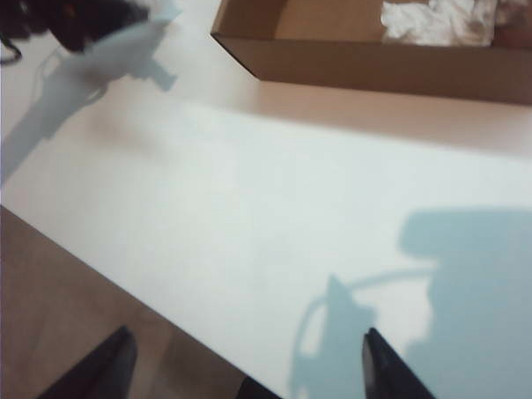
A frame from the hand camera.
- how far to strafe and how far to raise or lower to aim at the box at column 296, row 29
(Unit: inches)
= right by 0.4, up by 0.8
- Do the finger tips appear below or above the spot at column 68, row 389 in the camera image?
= above
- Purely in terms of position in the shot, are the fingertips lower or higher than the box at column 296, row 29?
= lower
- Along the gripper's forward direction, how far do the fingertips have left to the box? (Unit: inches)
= 10.8
